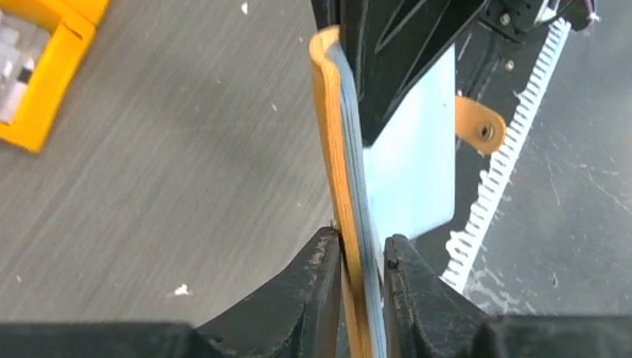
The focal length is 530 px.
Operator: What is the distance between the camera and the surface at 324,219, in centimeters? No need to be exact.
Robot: 51 cm
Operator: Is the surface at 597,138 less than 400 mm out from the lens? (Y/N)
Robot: N
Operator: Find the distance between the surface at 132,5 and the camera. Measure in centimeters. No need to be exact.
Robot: 51 cm
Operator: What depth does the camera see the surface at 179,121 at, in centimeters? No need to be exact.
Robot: 50 cm
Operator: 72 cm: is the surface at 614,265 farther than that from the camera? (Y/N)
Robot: N
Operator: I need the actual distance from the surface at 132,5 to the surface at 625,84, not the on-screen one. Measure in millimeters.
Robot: 563 mm
